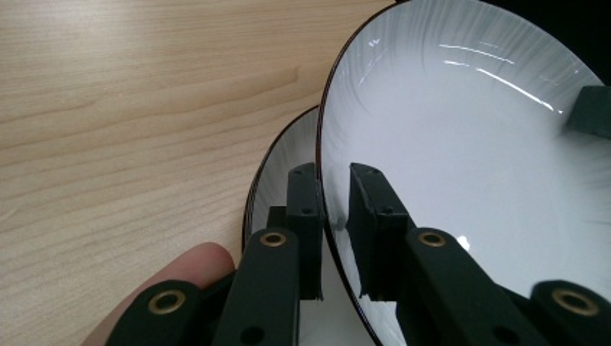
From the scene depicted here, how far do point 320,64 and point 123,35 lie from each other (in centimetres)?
13.7

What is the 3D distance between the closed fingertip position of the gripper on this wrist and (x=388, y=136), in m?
0.06

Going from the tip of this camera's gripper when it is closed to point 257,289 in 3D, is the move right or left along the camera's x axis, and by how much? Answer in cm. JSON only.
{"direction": "left", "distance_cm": 1.8}

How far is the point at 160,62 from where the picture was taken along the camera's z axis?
0.620 ft

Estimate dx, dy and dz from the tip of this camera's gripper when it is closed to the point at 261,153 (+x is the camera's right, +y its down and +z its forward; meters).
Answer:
(-0.035, -0.019, 0.070)

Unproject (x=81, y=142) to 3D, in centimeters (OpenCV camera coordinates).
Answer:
(-10.6, -1.5, 14.7)

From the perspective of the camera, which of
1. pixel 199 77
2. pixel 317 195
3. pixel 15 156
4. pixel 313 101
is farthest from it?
pixel 313 101

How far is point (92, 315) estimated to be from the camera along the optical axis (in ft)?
0.39

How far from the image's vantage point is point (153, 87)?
0.18 m

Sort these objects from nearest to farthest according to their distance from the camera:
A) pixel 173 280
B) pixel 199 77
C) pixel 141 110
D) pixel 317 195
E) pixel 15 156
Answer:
pixel 173 280
pixel 317 195
pixel 15 156
pixel 141 110
pixel 199 77

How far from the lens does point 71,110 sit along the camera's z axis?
0.502ft

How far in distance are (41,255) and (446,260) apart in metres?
0.14

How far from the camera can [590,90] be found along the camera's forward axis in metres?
0.19

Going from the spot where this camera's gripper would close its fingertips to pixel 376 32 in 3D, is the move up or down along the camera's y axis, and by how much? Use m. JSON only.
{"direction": "up", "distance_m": 0.074}

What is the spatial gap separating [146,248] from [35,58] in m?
0.12

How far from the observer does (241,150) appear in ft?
0.59

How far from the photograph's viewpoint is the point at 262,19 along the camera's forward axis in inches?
9.85

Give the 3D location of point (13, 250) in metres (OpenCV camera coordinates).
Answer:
(-0.111, 0.029, 0.118)

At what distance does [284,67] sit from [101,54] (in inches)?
4.51

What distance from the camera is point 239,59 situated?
0.22 m

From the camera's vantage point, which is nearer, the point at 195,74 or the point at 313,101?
the point at 195,74

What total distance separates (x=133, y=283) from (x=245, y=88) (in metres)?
0.13

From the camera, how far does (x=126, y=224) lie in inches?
5.40

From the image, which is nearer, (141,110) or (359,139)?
(359,139)

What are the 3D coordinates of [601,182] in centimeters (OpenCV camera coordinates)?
(16.6, 0.5, 17.4)

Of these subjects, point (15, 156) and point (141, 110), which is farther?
point (141, 110)
